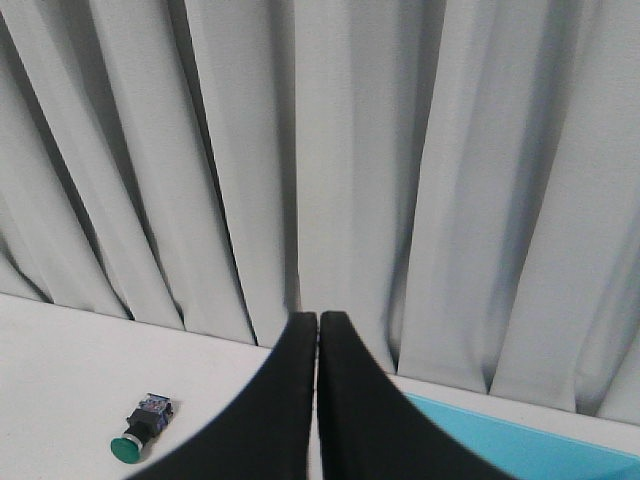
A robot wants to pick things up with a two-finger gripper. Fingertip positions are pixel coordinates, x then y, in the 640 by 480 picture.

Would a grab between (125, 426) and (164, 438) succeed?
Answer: Yes

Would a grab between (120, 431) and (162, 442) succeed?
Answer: Yes

